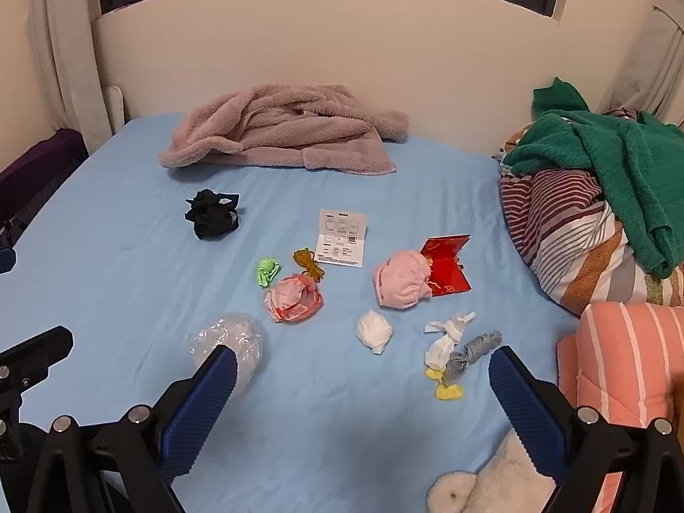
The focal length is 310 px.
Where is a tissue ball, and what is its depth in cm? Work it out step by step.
Position in the image: (374, 330)
Endpoints: (359, 318), (387, 343)
Size in pixels = sqrt((387 - 359)**2 + (343 - 318)**2) = 38 px
Actual size ~ 5.7 cm
Distance = focal length * actual size / size in pixels = 310 * 5.7 / 38 = 46.5 cm
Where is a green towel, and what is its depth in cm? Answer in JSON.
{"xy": [614, 175], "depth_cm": 43.5}
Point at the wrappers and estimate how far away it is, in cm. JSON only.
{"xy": [453, 352], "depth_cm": 47.7}
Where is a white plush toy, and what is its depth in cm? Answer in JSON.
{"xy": [491, 511], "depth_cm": 26.5}
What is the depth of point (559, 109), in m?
0.661
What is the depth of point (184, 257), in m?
0.540
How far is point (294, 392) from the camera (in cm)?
41.8
